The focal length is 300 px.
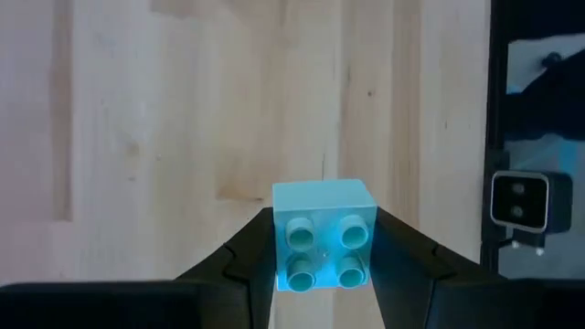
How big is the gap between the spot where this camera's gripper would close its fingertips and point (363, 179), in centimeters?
13.1

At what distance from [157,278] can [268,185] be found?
0.320 feet

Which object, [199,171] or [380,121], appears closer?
[199,171]

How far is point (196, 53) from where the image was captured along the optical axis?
200 mm

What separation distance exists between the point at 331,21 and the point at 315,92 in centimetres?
5.6

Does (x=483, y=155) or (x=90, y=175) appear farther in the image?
(x=483, y=155)

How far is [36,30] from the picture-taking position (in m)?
0.177

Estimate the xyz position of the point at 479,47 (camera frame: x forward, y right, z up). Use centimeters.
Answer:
(25.5, 16.1, 10.4)

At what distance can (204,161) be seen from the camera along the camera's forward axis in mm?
203

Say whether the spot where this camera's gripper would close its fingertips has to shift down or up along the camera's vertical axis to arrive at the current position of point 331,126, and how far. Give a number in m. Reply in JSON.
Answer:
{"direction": "up", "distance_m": 0.050}

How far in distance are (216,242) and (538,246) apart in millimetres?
255

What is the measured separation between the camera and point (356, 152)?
0.758 feet

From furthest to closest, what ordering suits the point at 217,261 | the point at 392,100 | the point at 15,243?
the point at 392,100, the point at 15,243, the point at 217,261

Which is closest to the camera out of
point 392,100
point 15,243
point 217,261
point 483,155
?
point 217,261

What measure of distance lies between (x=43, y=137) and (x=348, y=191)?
0.632ft

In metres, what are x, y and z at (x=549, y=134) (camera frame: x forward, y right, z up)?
(0.277, 0.241, 0.031)

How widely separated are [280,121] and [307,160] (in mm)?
35

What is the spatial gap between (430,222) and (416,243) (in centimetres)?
19.6

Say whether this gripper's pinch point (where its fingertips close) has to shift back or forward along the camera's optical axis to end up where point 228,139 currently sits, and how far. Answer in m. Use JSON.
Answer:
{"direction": "forward", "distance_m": 0.097}

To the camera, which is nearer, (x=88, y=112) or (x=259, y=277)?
(x=259, y=277)

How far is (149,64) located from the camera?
19.3 centimetres

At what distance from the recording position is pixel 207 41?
201 mm

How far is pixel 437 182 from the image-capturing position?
0.250 m

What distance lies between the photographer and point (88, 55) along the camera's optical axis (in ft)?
0.604

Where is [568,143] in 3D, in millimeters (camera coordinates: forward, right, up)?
(282, 263, 23)

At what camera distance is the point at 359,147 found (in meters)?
0.231

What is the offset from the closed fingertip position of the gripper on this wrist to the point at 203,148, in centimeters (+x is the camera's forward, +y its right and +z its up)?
(9.3, -7.3, 3.2)
